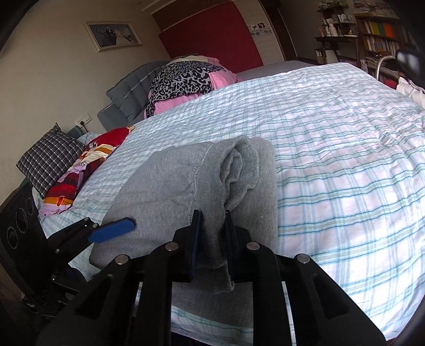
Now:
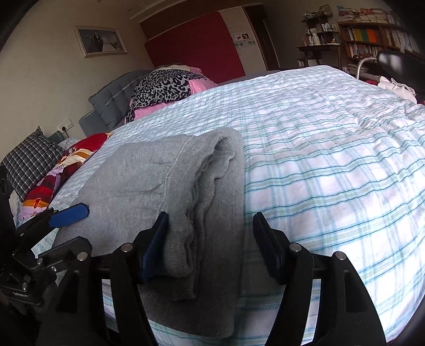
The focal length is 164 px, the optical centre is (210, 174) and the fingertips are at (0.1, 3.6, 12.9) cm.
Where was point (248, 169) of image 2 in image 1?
[282, 183]
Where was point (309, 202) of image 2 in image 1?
[332, 221]
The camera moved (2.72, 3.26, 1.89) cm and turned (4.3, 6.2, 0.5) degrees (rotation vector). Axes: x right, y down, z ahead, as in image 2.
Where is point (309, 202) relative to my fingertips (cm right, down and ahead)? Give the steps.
Match in image 1: (332, 221)
Lens distortion: too large to triangulate
Estimated depth ≈ 11.4 cm
Right of the camera ≈ 8.1 cm
Down from the camera ≈ 2.3 cm
From the fingertips = (right, down, depth) − fingertips = (8.1, 2.3, 11.4) − (0.1, 3.6, 12.9) = (8.0, -1.3, -1.5) cm
Between the fingers? no
